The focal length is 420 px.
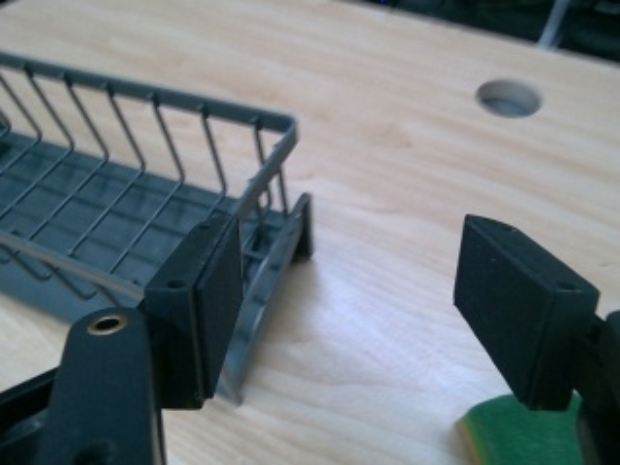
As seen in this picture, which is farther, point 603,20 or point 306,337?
point 603,20

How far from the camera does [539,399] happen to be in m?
0.077

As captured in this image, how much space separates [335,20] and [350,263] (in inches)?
11.32

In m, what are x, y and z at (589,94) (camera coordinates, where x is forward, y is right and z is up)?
(0.328, 0.222, 0.109)

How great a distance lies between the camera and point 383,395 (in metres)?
0.201

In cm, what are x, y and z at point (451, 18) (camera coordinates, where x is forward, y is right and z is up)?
(163.1, 55.4, 83.5)

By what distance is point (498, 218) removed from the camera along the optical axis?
26.1cm

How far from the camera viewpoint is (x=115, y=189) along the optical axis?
26.3 centimetres

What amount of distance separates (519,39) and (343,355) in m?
1.676

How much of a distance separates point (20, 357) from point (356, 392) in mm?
179

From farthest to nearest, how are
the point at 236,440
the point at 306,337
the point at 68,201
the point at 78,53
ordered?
1. the point at 78,53
2. the point at 68,201
3. the point at 306,337
4. the point at 236,440

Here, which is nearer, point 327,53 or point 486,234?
point 486,234

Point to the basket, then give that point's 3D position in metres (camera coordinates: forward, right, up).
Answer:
[88, 183], at (0.267, -0.140, 0.031)

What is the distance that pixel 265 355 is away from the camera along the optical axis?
0.217 meters

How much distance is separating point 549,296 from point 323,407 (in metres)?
0.151

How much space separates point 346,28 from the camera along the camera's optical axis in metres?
0.410

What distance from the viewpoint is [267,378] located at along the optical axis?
0.687ft

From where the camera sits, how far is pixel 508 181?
0.279 metres
